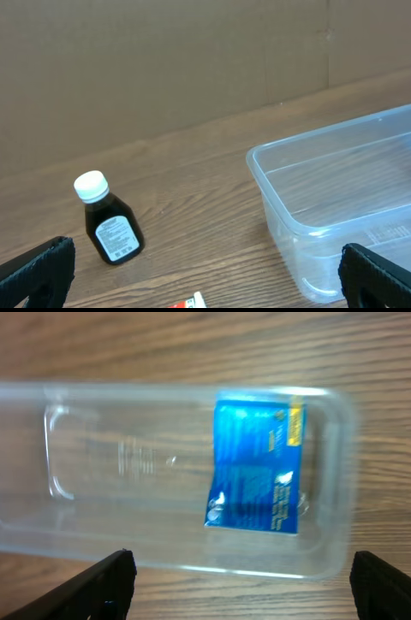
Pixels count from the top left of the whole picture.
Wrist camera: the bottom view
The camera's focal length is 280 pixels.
Q1. remaining end effector advance to the container seen at (96, 475)? Measure in inches. Return JSON.
A1. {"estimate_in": 8.1}

Q2. Compared with the jaws, is the container seen at (96, 475) on the left or the right? Return JSON.
A2. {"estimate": "left"}

